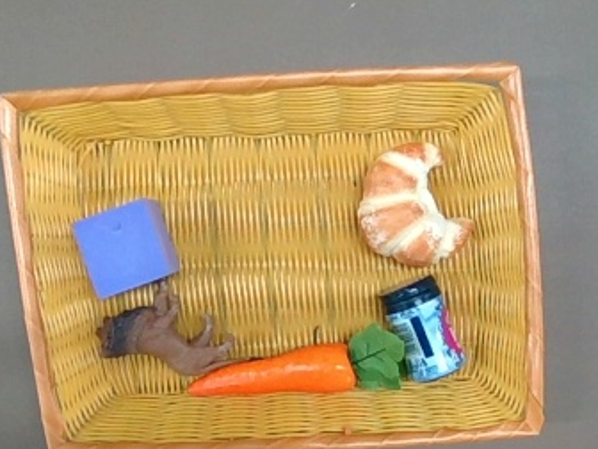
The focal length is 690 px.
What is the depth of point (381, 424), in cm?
55.6
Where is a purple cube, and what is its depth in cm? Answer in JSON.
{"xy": [127, 246], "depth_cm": 51.7}
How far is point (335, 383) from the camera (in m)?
0.570
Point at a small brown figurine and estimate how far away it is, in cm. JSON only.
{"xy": [143, 328], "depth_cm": 55.4}
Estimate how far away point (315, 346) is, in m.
0.577
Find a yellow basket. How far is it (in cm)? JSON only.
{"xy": [253, 163], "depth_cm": 57.0}
